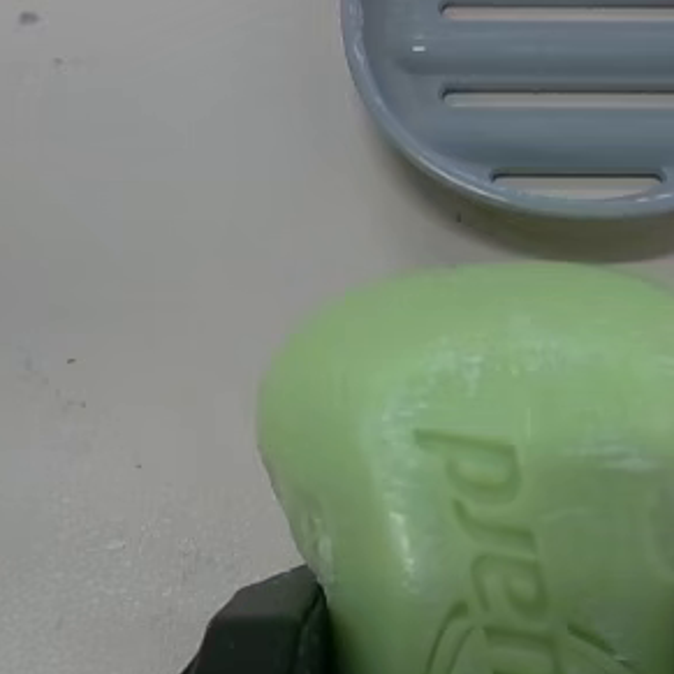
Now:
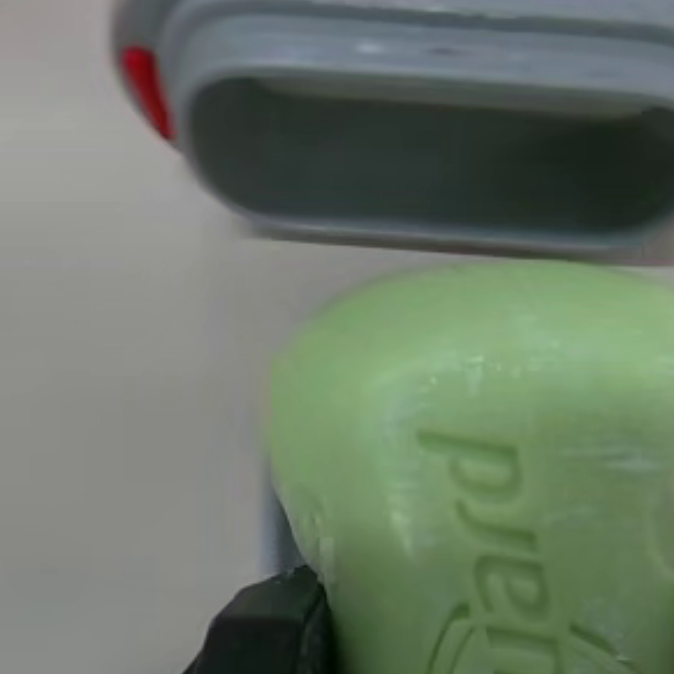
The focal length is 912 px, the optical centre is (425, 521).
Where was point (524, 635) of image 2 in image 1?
moved
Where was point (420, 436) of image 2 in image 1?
moved
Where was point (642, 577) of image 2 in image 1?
moved
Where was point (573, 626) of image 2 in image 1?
moved
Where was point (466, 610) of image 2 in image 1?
moved
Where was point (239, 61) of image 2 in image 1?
out of view
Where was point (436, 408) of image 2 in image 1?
moved
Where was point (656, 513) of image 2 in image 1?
moved
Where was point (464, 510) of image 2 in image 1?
moved
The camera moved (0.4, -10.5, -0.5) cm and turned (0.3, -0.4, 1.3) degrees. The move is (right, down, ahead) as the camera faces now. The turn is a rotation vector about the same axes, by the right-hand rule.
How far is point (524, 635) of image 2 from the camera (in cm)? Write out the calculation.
Same point in image 1: it moved, so can't triangulate
Depth ≈ 7.8 cm
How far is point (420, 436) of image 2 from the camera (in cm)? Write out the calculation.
Same point in image 1: it moved, so can't triangulate
Depth ≈ 8.2 cm
